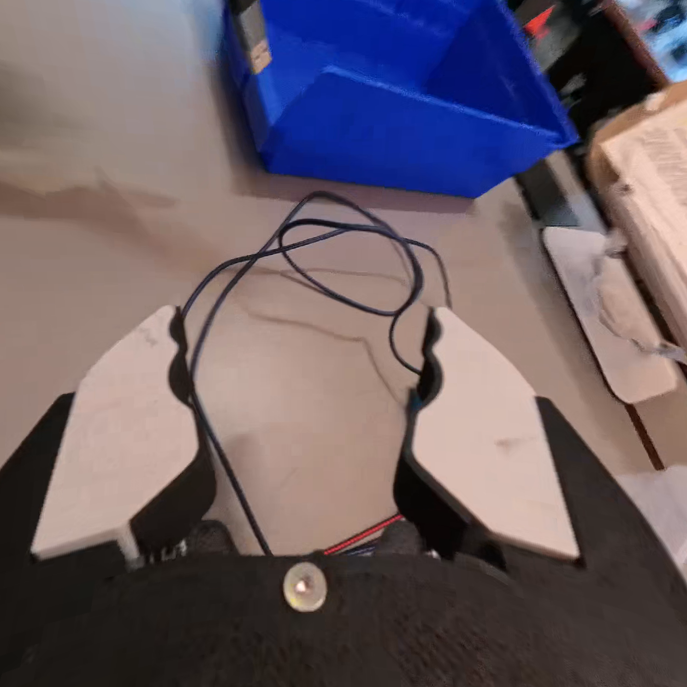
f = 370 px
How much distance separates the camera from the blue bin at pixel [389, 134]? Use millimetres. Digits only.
281
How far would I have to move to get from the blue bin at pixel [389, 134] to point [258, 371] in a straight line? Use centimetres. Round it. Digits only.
20
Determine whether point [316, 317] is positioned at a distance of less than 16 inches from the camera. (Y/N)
Y
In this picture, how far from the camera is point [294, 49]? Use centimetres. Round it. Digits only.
36
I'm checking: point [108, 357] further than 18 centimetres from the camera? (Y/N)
N
